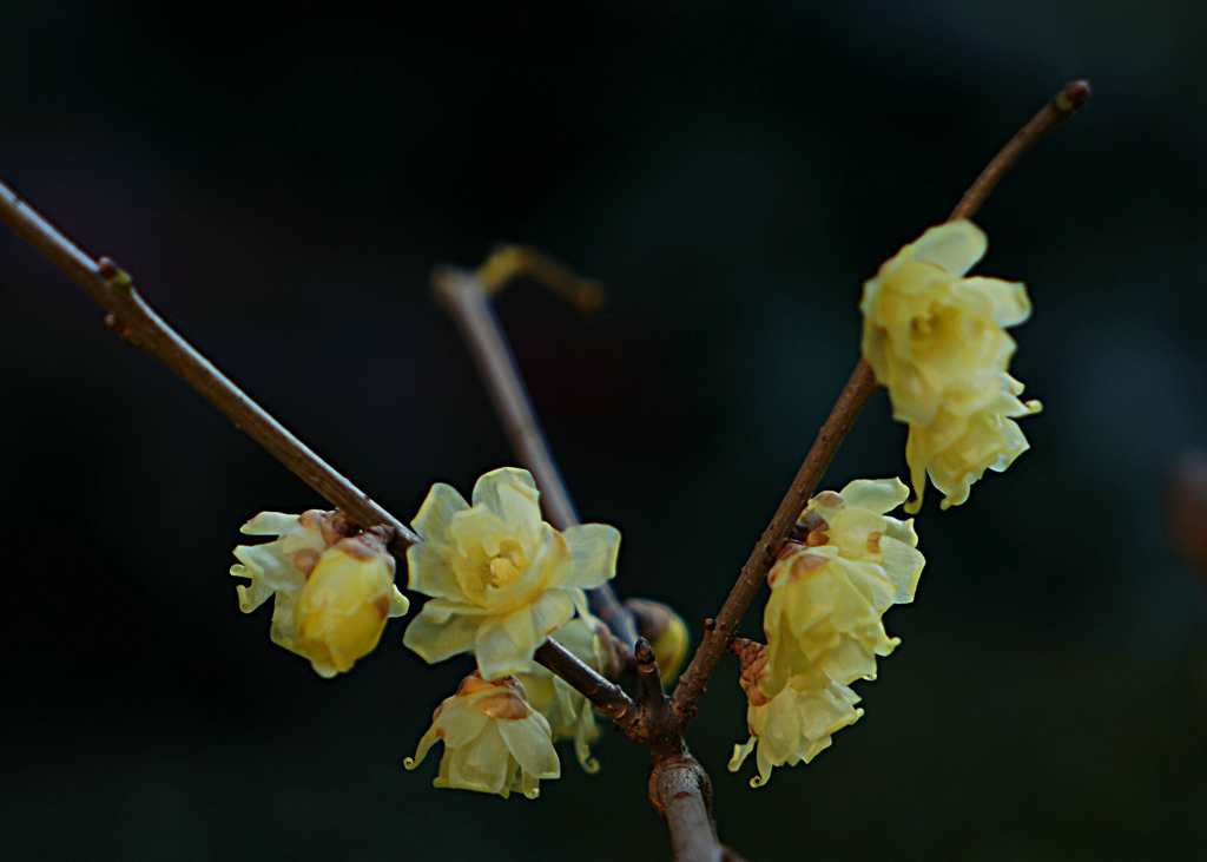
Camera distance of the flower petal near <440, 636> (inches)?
4.5
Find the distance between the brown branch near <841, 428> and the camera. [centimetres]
11.6
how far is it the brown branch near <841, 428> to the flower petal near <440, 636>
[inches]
1.8
